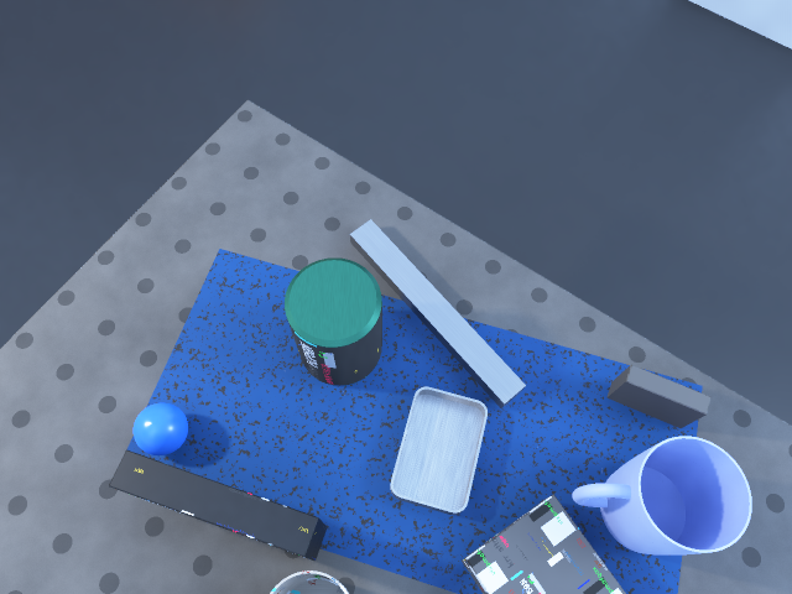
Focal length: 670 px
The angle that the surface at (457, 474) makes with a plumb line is 90°.
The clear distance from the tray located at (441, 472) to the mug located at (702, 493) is 78mm.
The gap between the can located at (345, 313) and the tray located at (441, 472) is 44mm.
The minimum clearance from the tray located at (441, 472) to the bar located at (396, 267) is 14mm.
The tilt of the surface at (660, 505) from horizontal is 0°.
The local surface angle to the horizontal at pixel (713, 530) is 89°.
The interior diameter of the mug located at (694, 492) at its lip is 75mm.
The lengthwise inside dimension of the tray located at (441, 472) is 91mm.
